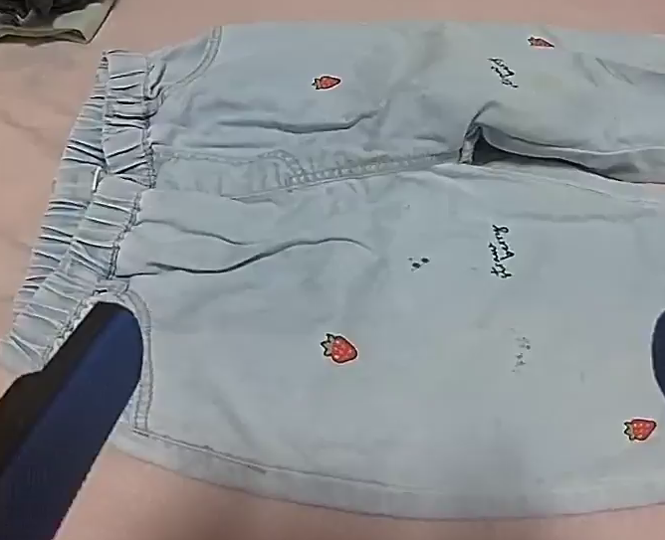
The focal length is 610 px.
which nearer pixel (302, 280) vs pixel (289, 90):
pixel (302, 280)
camera-to-pixel (164, 195) distance:
322 mm
pixel (116, 124)/pixel (389, 262) farther from lens:
pixel (116, 124)
camera range to pixel (342, 424):
248 mm
camera-to-pixel (546, 290) distance:
279 mm
